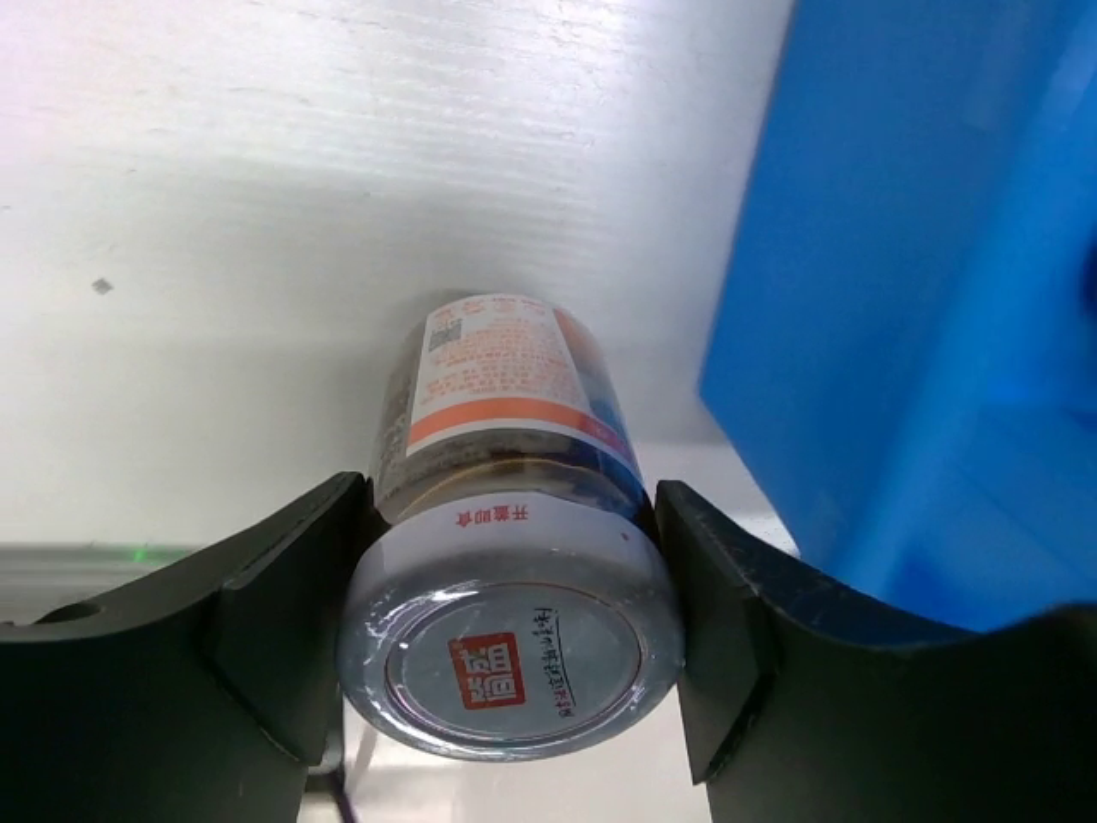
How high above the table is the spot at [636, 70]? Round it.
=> 0 in
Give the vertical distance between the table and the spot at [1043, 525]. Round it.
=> 3 in
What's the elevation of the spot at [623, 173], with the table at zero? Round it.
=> 0 in
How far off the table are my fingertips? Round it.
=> 3 in
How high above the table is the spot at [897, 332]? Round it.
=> 4 in
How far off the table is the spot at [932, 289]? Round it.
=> 4 in
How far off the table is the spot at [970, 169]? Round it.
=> 4 in
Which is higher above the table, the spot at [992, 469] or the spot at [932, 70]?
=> the spot at [932, 70]
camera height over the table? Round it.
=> 8 in
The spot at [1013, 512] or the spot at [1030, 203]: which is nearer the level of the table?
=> the spot at [1013, 512]
